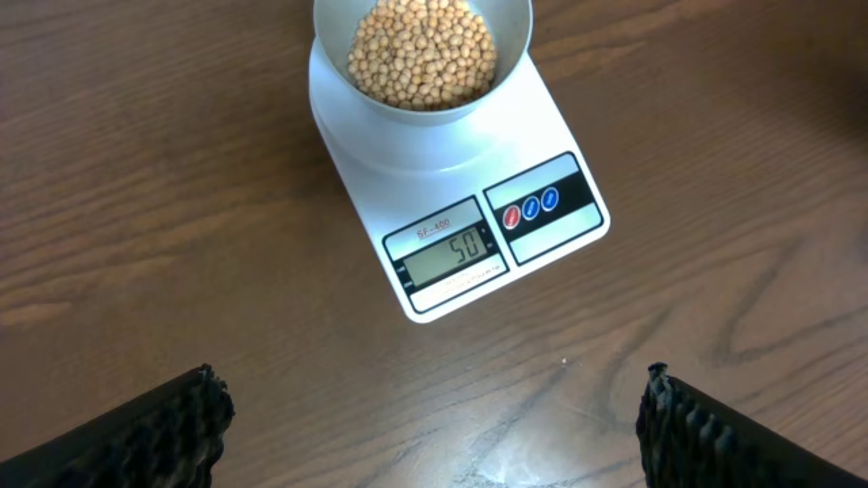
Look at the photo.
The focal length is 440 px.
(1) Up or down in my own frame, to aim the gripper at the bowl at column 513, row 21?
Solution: up
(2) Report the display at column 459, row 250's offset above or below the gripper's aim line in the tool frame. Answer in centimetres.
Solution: down: 5.6 cm
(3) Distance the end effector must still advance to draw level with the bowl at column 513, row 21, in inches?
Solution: about 8.6 in
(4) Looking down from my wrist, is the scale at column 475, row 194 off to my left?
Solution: no
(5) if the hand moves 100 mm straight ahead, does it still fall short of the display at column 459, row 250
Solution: yes
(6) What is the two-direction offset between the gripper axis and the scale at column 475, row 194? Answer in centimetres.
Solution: right: 2.5 cm, down: 2.5 cm
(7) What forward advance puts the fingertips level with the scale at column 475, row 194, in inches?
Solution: about 8.0 in
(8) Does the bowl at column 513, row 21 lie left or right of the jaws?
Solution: right
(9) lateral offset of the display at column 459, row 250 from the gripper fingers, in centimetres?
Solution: right: 1.4 cm
